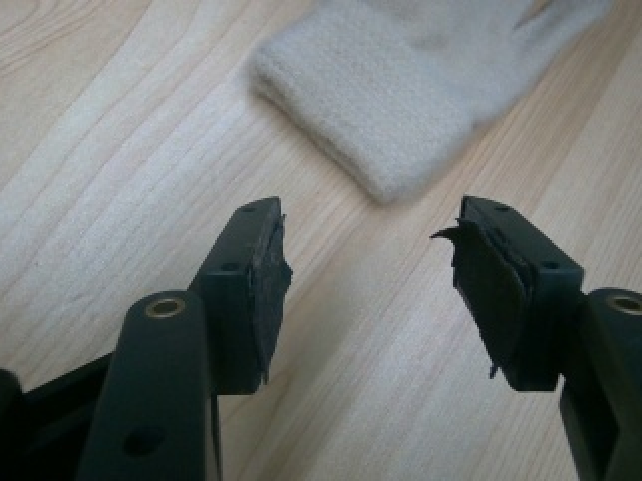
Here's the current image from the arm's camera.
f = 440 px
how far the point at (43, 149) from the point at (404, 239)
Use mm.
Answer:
Best guess: 124 millimetres.
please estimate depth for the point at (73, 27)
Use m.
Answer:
I'd estimate 0.158 metres.
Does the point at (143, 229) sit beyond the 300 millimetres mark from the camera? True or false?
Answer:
False.
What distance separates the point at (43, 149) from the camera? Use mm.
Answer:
That's 143 millimetres.
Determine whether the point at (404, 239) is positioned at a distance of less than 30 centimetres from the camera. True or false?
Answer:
True.
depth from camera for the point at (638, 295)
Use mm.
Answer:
Around 70 millimetres.
